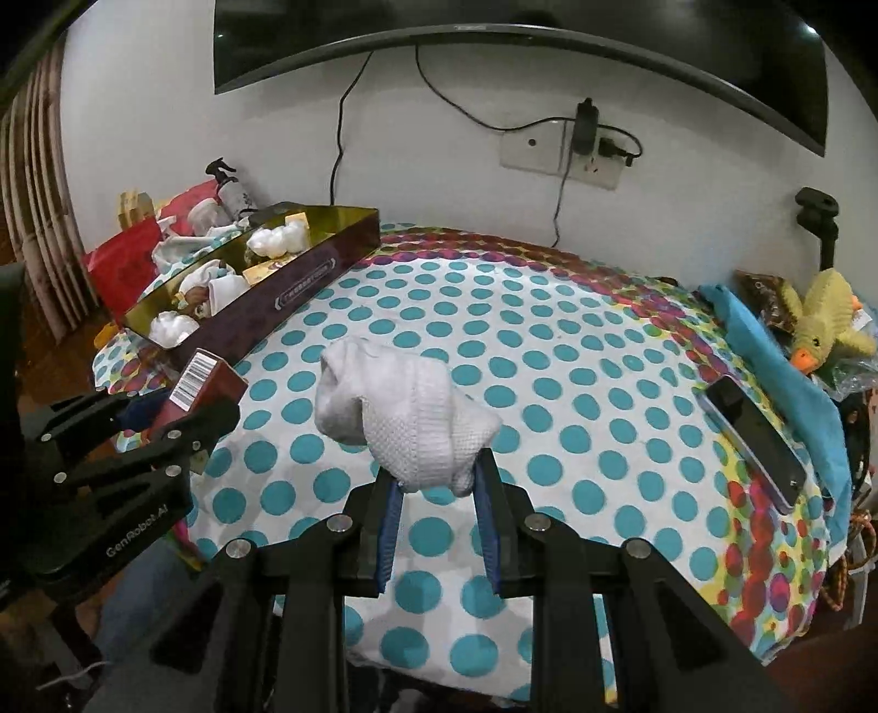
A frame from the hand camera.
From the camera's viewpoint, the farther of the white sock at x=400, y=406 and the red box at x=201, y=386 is the red box.
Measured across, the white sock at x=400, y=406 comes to 4 cm.
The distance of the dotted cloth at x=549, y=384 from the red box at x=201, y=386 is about 24 cm.
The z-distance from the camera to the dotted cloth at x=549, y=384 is 26 cm.
